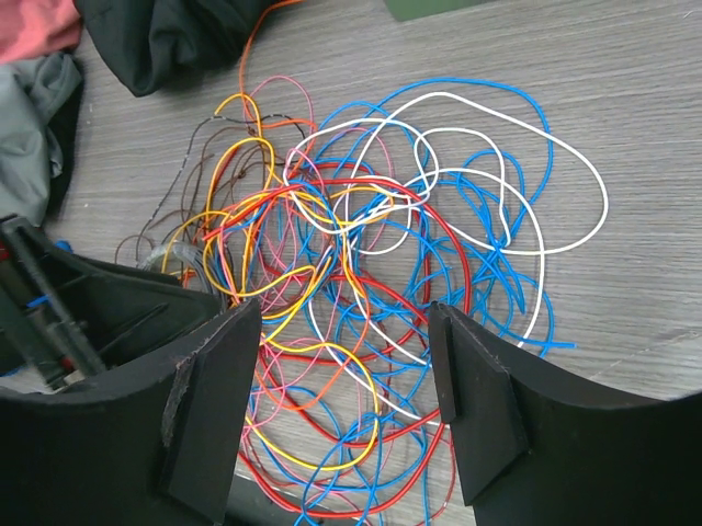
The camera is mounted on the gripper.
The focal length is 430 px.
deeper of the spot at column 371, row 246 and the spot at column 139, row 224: spot at column 139, row 224
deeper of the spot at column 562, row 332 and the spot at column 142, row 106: spot at column 142, row 106
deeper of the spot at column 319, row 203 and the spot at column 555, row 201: spot at column 319, row 203
